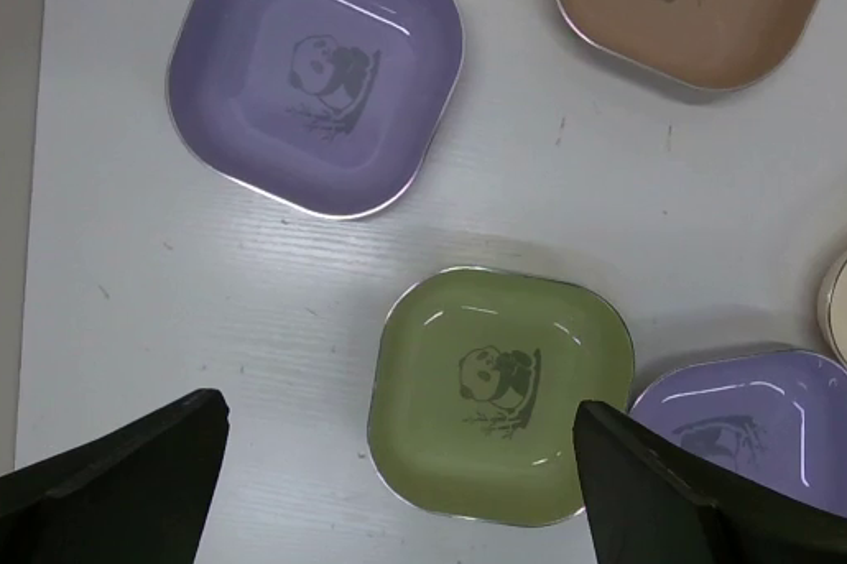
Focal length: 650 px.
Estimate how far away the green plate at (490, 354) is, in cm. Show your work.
Actual size ≈ 14.1 cm
Edges: (482, 518), (519, 276)
Size in the image = √((519 - 482)² + (518 - 276)²) = 245 px
Distance = focal length · actual size / size in the image = 650 · 14.1 / 245 = 37.4 cm
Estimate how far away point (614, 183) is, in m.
0.380
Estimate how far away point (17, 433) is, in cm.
39.5
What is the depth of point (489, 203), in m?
0.381
